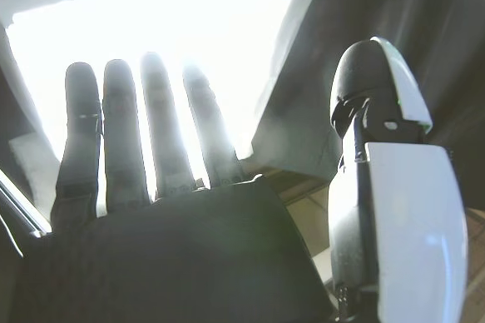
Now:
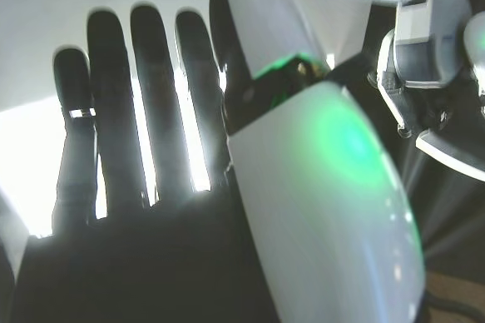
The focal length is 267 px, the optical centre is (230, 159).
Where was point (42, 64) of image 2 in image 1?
out of view
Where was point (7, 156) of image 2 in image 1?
[31, 52]
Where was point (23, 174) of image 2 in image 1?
[43, 71]
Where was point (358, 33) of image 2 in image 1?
out of view
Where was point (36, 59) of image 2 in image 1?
out of view
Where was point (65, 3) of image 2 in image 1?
out of view
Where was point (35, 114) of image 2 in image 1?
[53, 14]
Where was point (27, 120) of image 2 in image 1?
[46, 19]
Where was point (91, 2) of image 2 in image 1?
out of view
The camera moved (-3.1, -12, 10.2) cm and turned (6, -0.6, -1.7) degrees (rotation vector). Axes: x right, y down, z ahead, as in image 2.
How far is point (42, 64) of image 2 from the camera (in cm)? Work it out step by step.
In image 1: out of view, so can't triangulate
Estimated depth ≈ 24.0 cm
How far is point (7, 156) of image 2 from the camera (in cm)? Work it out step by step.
In image 1: (31, 52)
Lens distortion: too large to triangulate
Estimated depth ≈ 28.3 cm
